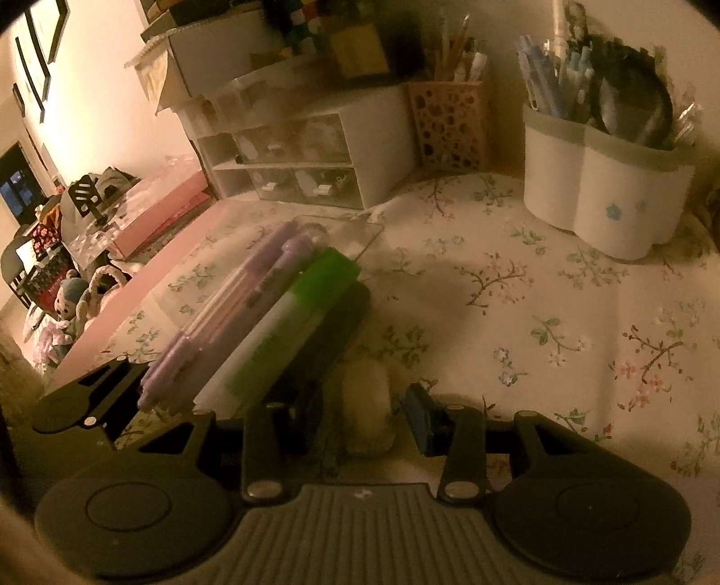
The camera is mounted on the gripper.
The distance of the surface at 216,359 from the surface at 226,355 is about 0.6 centimetres.
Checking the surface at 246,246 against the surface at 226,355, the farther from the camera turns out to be the surface at 246,246.
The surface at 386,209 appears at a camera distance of 27.7 centimetres.
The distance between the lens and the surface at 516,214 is 24.9 centimetres.
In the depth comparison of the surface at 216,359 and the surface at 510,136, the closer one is the surface at 216,359.
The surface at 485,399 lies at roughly 15.9 centimetres from the camera.
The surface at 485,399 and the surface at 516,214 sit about 16.8 centimetres from each other.
